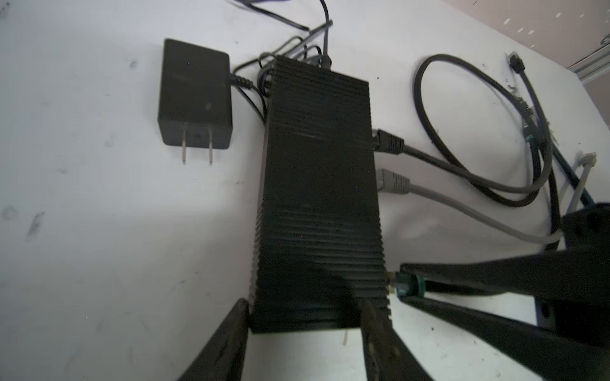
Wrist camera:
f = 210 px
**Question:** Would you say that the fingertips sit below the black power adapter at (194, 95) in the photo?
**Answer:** Yes

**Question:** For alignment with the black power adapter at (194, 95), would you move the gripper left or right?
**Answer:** Left

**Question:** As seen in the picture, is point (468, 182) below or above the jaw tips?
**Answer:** Above

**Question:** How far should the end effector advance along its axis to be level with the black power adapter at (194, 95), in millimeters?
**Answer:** Roughly 57 mm

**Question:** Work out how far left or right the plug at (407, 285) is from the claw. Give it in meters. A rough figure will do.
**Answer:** Right by 0.06 m

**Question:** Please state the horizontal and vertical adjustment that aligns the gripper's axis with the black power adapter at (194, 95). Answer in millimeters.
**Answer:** Left by 54 mm / up by 77 mm

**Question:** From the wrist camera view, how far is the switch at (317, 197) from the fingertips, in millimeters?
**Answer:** Roughly 49 mm

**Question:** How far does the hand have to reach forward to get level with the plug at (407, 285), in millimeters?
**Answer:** Roughly 21 mm

